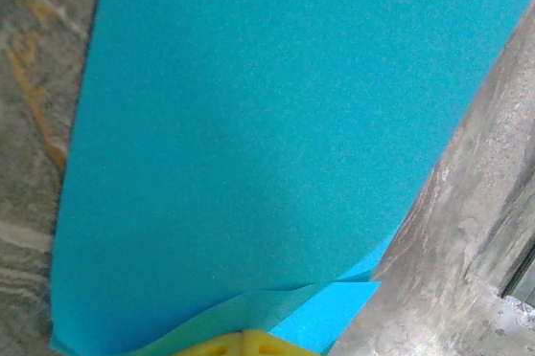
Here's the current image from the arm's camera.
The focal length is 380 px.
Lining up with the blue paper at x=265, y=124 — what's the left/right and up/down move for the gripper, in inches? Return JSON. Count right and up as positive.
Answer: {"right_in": 0.2, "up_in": 2.2}
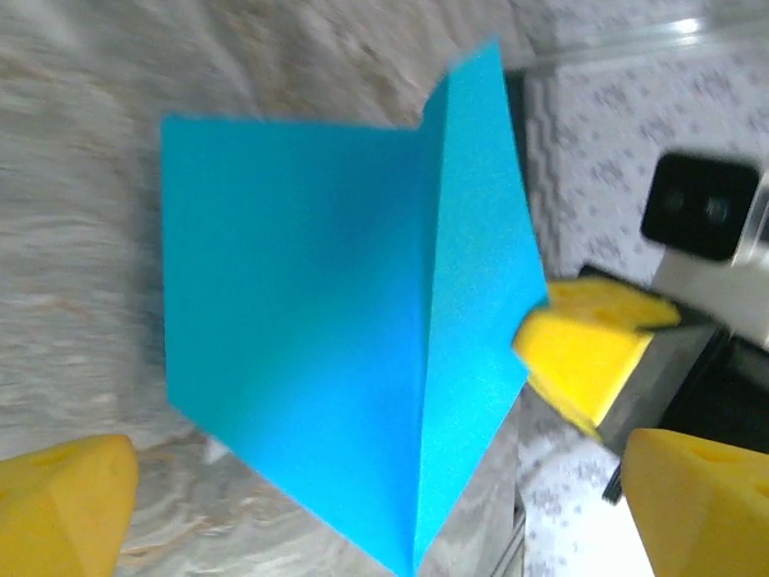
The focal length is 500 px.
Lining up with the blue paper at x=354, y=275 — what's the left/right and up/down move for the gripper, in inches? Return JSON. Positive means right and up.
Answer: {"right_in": -0.3, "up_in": 0.4}
